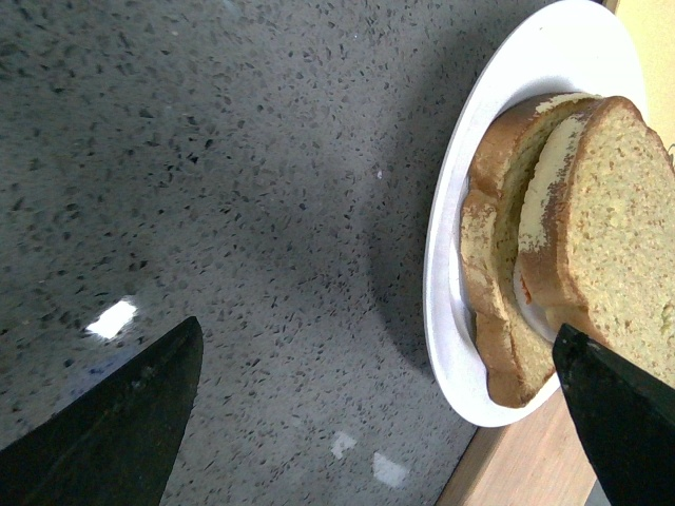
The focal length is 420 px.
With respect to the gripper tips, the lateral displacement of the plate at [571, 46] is 9.1 cm right.
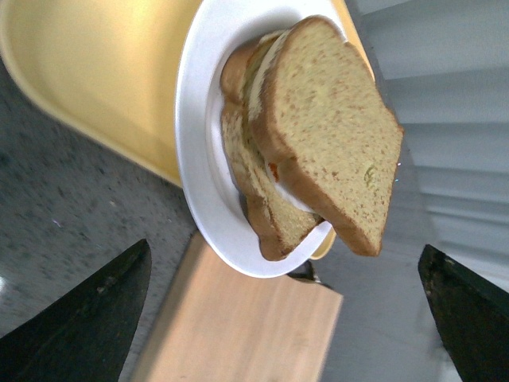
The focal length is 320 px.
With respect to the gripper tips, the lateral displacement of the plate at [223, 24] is 2.5 cm left.
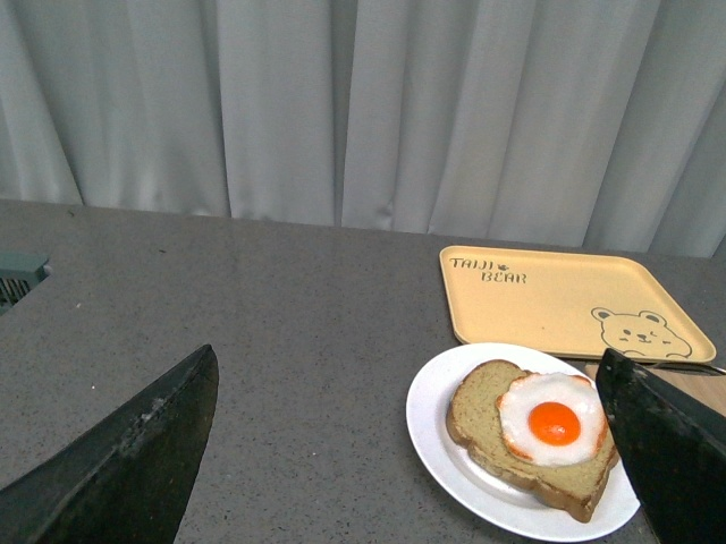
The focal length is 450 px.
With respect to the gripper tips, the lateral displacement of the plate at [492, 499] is 9.0 cm right.
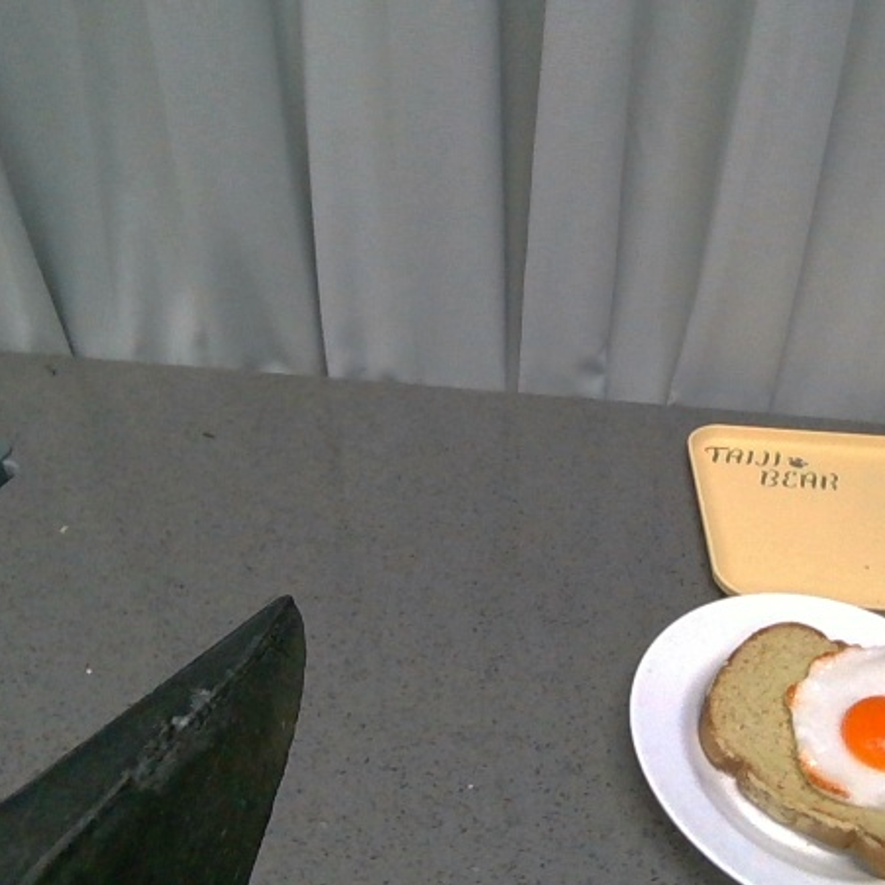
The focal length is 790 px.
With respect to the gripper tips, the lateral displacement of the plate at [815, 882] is 10.4 cm right.
